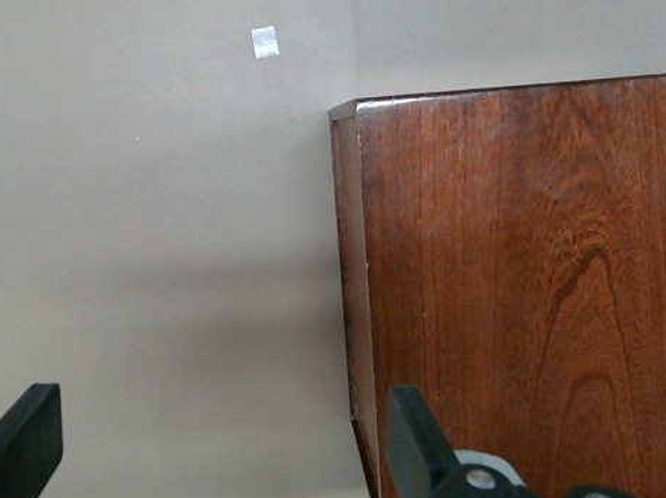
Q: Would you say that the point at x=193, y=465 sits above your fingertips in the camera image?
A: no
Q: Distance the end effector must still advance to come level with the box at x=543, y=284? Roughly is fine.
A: approx. 0.21 m
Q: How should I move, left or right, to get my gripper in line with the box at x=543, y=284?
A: right
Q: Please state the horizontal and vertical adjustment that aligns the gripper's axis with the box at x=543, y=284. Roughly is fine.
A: right 0.20 m, then down 0.02 m
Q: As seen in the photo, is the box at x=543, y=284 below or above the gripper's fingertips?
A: above
